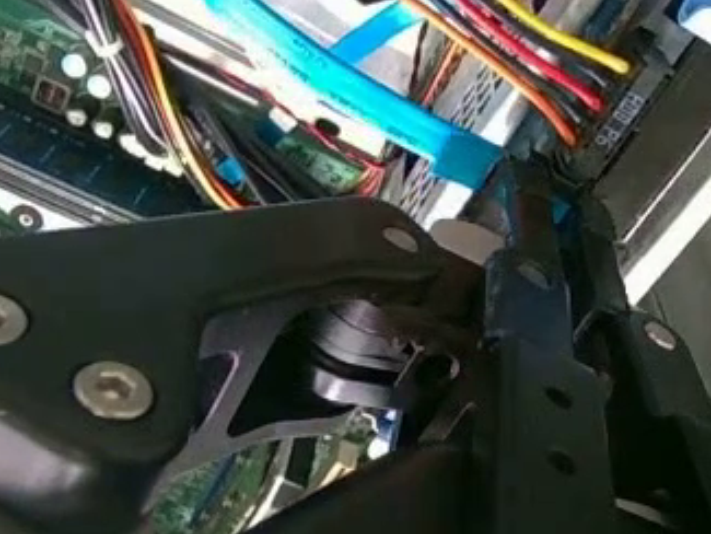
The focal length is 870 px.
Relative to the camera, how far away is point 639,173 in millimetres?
154

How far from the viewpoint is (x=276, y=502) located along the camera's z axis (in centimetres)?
31.1

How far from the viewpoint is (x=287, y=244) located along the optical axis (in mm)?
101

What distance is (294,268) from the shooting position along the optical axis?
0.323ft

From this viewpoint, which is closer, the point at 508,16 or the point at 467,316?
the point at 467,316

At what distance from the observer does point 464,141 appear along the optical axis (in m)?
0.155

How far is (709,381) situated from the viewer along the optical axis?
0.232 meters

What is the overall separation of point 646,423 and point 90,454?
66 mm

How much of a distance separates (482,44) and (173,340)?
3.33 inches

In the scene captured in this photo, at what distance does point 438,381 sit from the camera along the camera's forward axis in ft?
0.365

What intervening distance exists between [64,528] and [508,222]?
0.256ft

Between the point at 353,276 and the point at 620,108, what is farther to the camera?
the point at 620,108

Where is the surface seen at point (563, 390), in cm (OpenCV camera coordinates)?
(2.2, 1.3, 9.0)

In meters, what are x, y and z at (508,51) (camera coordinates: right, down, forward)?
(0.026, -0.036, 0.143)

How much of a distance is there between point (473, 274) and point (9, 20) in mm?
235

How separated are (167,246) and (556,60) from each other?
0.078 metres

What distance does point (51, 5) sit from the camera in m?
0.234

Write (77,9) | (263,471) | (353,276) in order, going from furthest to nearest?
(263,471)
(77,9)
(353,276)

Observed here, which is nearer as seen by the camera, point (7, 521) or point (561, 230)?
point (7, 521)

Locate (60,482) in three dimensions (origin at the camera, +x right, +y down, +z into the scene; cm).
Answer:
(-2.2, 1.6, 6.9)

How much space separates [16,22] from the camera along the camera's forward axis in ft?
0.979

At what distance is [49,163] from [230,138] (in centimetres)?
7.4

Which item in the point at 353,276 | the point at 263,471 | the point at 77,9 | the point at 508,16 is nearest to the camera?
the point at 353,276
